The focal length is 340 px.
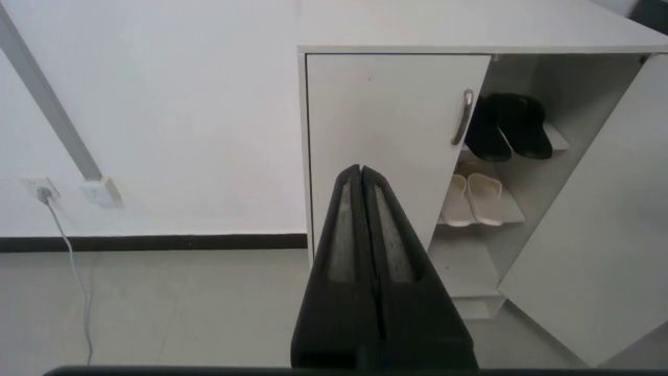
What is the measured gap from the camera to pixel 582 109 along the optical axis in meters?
0.544

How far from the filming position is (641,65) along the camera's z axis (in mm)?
437

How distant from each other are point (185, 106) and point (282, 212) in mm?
357

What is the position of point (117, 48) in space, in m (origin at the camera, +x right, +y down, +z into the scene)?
(-0.386, -0.257, 0.610)

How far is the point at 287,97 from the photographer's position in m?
0.683

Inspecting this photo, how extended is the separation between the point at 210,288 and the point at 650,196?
0.923m

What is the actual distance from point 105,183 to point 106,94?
236mm

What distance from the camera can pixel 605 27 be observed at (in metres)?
0.442

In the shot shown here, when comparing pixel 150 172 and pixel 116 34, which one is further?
pixel 150 172

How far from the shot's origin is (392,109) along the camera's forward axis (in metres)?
0.434

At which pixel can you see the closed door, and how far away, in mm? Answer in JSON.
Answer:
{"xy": [391, 136], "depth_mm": 464}

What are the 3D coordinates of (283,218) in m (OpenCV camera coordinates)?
(-0.133, 0.073, 0.925)

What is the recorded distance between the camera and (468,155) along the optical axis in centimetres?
77.8

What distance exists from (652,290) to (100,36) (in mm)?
992

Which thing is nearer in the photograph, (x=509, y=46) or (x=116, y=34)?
(x=509, y=46)

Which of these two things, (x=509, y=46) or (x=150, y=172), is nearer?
(x=509, y=46)

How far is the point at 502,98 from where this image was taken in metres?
0.644

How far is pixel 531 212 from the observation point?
680 mm
